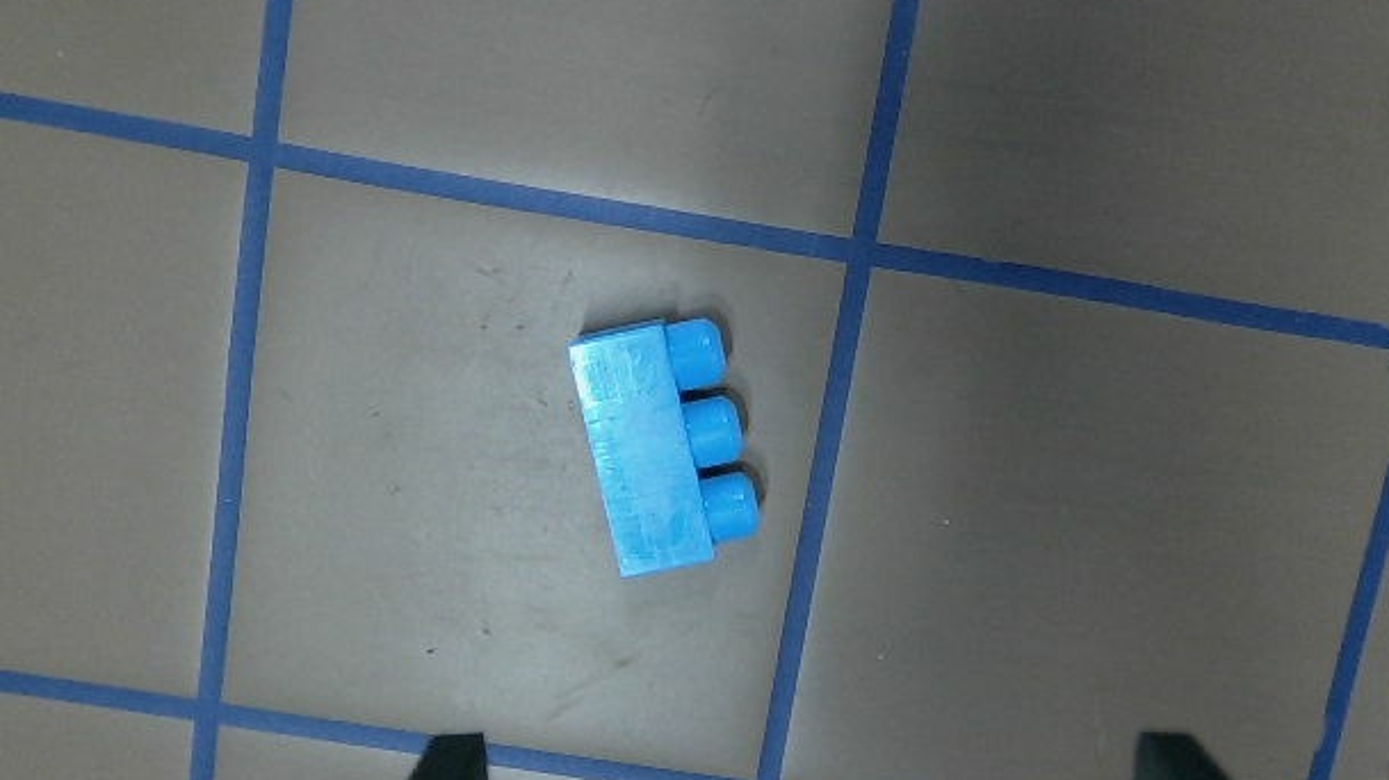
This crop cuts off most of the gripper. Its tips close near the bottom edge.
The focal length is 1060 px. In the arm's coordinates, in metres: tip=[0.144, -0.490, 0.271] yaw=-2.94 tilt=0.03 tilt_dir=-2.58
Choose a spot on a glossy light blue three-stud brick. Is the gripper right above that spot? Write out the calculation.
Glossy light blue three-stud brick: pixel (651, 436)
Where the gripper would land: (751, 440)
Error right in the image ≈ -0.039 m
Error up in the image ≈ 0.007 m
Image right, in the arm's axes = (cos(yaw), sin(yaw)) = (cos(-2.94), sin(-2.94)) = (-0.980, -0.200)
Image up, in the arm's axes = (-sin(yaw), cos(yaw)) = (0.200, -0.980)
Move = error right × image right + error up × image up = -0.039 × (-0.980, -0.200) + 0.007 × (0.200, -0.980) = (0.040, 0.001) m
Goal = tip + move = (0.144, -0.490) + (0.040, 0.001) = (0.184, -0.489) m
Distance to move = √(0.040² + 0.001²) = 0.040 m
Lined up (within 0.02 m)? 0.040 ≥ 0.02, so no
